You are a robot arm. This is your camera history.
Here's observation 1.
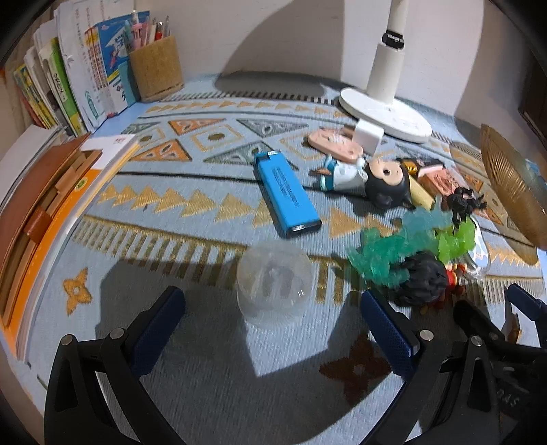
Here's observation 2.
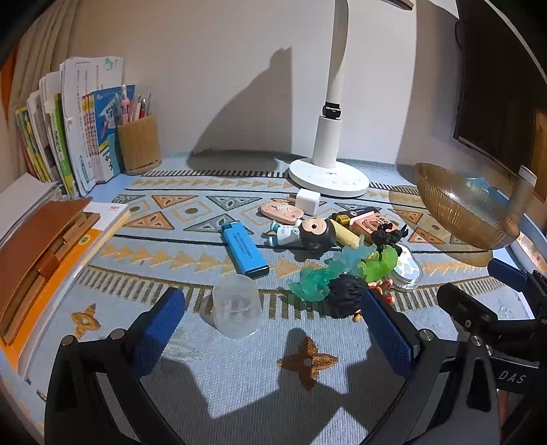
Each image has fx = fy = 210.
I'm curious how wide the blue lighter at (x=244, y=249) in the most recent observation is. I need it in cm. Just about 2.8cm.
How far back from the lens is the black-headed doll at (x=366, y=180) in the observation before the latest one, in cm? Its depth is about 13.6cm.
